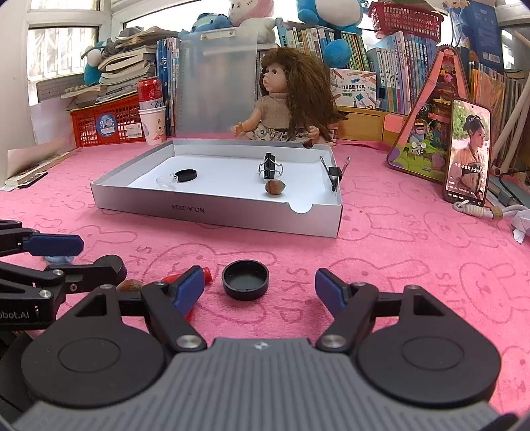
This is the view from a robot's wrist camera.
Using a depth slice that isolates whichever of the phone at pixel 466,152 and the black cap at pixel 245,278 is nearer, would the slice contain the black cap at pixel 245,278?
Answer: yes
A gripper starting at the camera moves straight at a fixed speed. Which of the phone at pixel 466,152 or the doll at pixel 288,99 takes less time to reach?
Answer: the phone
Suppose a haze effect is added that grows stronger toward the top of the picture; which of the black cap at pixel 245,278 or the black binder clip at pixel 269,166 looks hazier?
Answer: the black binder clip
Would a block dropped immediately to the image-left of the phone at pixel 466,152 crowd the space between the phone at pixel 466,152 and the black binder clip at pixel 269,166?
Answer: yes
